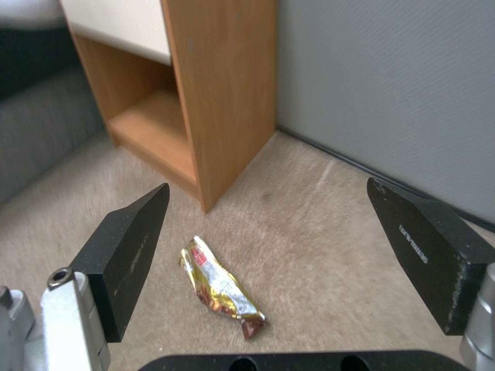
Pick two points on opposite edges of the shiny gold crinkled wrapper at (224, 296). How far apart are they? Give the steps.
Actual size ≈ 21.0 cm
Edge pixels: (183, 249), (256, 333)
Size in the image = √((256 − 183)² + (333 − 249)²) = 111 px
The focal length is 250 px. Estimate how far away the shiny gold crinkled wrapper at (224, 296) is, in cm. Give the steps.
Distance from the camera = focal length × actual size ÷ size in the image = 250 × 21.0 ÷ 111 = 47.3 cm
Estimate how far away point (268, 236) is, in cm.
57.7
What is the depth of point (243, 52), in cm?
57.5
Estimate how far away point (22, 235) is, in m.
0.625
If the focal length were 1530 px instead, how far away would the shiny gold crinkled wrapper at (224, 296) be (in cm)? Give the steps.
Distance from the camera = focal length × actual size ÷ size in the image = 1530 × 21.0 ÷ 111 = 289.5 cm
